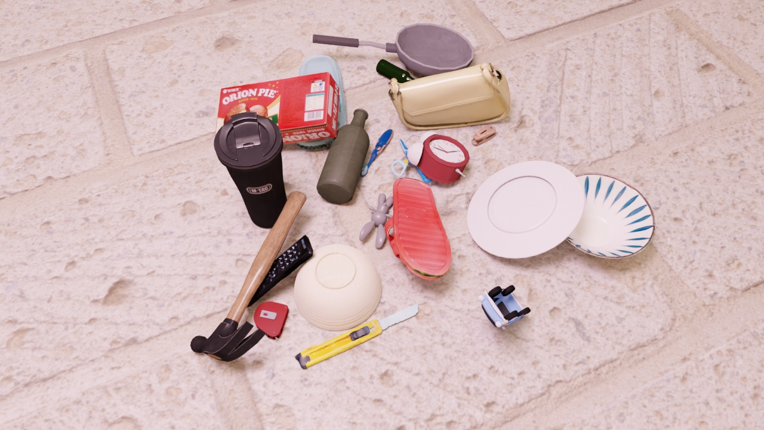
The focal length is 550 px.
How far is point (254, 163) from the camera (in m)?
0.881
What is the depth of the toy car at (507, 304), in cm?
85.5
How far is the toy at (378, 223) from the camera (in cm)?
100.2
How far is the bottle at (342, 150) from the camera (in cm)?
105.9
